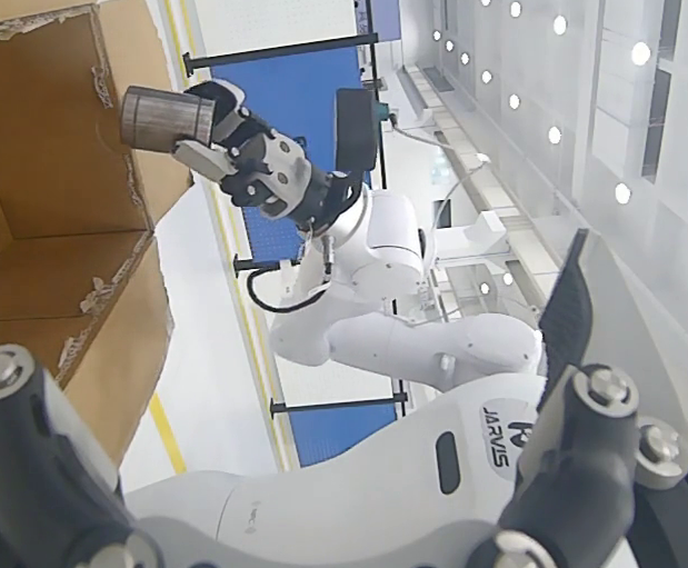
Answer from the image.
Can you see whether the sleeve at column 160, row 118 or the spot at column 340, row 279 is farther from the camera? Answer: Probably the spot at column 340, row 279.
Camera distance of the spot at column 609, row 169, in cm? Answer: That's 705 centimeters.
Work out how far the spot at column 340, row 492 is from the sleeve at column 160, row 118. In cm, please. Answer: Roughly 42 centimeters.
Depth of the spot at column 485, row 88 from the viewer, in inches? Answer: Roughly 341 inches from the viewpoint.
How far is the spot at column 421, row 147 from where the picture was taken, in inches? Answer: I'd estimate 325 inches.
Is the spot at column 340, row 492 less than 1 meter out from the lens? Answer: Yes
